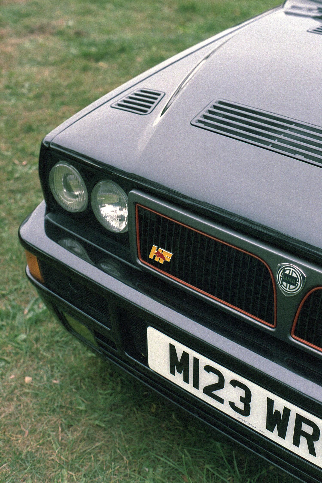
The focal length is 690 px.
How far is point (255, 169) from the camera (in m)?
1.54
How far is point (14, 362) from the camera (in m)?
2.19
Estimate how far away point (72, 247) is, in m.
1.77
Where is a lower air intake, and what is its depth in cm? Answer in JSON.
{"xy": [76, 293], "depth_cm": 179.5}
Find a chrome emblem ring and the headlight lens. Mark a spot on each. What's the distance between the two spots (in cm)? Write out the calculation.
Chrome emblem ring: pixel (290, 278), depth ≈ 144.2 cm
Headlight lens: pixel (110, 206), depth ≈ 171.7 cm
Gap across the image ≈ 43.0 cm
Depth gap = 171.7 - 144.2 = 27.5 cm
Total distance = sqrt(gap across the image^2 + depth gap^2) = sqrt(43.0^2 + 27.5^2) = 51.0 cm
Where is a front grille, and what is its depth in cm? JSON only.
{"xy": [207, 265], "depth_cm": 156.3}
